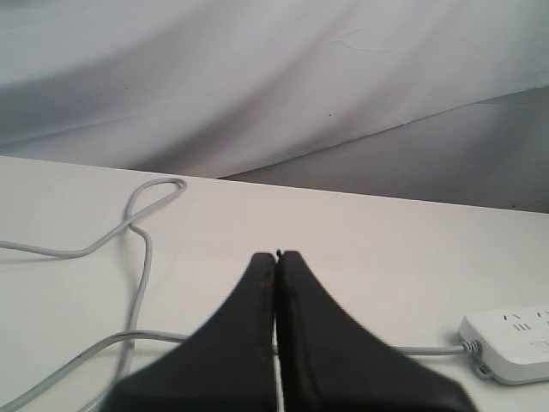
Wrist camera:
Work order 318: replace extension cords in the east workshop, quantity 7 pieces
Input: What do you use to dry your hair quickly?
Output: a hair dryer
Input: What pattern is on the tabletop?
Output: none, it's plain
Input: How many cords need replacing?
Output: 7 pieces
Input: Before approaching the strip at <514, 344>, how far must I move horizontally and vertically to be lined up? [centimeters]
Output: Right 21.8 cm, down 19.9 cm.
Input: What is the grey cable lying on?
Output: a white tabletop
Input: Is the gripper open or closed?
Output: closed
